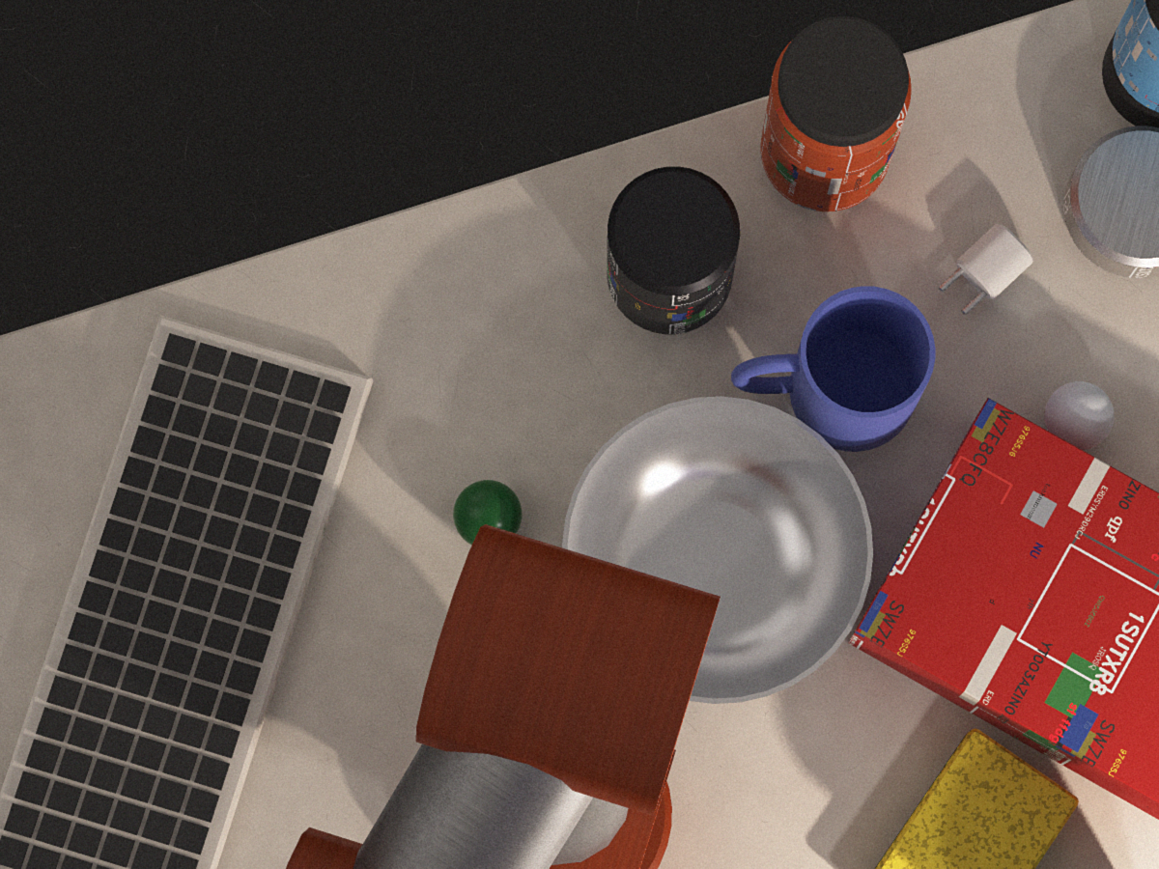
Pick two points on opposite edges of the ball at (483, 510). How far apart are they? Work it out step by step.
Real size: about 3.8 cm
Opposite edges: (454, 518), (518, 501)
Size in the image = sqrt((518 - 454)^2 + (518 - 501)^2) = 66 px
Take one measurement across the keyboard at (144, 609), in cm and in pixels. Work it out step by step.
Real size: about 13.0 cm
Opposite edges: (69, 585), (284, 654)
Size in the image = sqrt((284 - 69)^2 + (654 - 585)^2) = 226 px
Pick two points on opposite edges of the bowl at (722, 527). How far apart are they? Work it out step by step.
Real size: about 17.3 cm
Opposite edges: (633, 421), (830, 656)
Size in the image = sqrt((830 - 633)^2 + (656 - 421)^2) = 307 px
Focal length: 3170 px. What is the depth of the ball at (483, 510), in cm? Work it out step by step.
Depth = focal length * real size / size in the image = 3170 * 3.8 / 66 = 182.5 cm
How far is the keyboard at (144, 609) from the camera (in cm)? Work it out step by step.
Depth = focal length * real size / size in the image = 3170 * 13.0 / 226 = 182.3 cm
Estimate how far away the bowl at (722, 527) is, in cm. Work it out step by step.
Depth = focal length * real size / size in the image = 3170 * 17.3 / 307 = 178.6 cm
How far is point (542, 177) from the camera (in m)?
1.879
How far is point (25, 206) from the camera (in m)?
2.530
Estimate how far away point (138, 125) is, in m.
2.542
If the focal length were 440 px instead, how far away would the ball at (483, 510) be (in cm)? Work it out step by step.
Depth = focal length * real size / size in the image = 440 * 3.8 / 66 = 25.3 cm
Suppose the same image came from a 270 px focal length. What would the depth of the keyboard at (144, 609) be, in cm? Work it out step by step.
Depth = focal length * real size / size in the image = 270 * 13.0 / 226 = 15.5 cm
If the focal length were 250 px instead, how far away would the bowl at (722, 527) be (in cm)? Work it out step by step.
Depth = focal length * real size / size in the image = 250 * 17.3 / 307 = 14.1 cm
